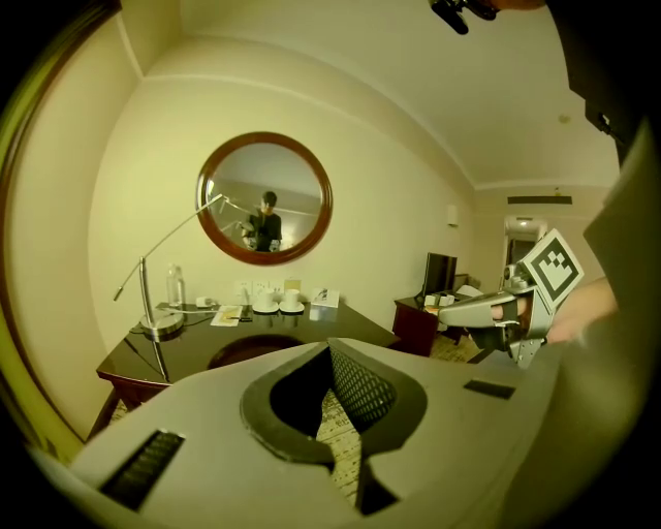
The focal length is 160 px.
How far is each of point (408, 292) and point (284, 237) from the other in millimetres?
1348

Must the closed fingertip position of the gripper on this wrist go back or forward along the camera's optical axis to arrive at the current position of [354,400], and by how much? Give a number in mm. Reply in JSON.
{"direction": "back", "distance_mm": 45}

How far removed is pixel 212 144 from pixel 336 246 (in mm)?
1004

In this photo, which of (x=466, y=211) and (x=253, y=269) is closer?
(x=253, y=269)

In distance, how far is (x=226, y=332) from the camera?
1.760ft

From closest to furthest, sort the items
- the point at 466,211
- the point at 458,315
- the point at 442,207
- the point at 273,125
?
the point at 458,315 → the point at 273,125 → the point at 442,207 → the point at 466,211

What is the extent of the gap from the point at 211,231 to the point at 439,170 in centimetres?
257.9

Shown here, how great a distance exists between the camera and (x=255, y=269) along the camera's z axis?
0.844 metres

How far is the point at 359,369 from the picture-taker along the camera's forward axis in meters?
0.066

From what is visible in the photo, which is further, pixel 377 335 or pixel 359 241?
pixel 359 241

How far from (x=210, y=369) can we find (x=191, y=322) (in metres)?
0.316

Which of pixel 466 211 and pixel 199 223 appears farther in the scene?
pixel 466 211

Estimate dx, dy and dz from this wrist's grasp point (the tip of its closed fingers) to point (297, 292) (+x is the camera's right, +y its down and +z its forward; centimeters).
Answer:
(-17.6, 11.5, 74.5)

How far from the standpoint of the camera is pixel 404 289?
147.1 cm

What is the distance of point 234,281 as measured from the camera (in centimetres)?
79.5

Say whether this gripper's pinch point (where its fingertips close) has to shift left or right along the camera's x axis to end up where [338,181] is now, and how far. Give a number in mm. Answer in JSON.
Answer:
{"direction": "right", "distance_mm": 64}

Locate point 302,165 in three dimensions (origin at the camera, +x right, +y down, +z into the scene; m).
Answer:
(-0.164, -0.617, 0.888)

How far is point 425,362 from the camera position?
6.1 cm

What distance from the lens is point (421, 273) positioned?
5.254 feet

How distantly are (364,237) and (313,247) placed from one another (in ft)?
1.384

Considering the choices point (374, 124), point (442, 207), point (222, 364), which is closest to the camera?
point (222, 364)

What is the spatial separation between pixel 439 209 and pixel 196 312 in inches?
99.67

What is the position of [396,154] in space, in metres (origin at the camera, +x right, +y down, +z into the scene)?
(0.656, -1.047, 1.253)

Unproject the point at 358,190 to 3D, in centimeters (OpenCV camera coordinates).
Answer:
(23.3, -54.7, 110.4)

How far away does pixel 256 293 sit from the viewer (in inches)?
33.75

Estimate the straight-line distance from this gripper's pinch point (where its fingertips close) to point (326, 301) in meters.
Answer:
0.879

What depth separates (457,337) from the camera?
1696 millimetres
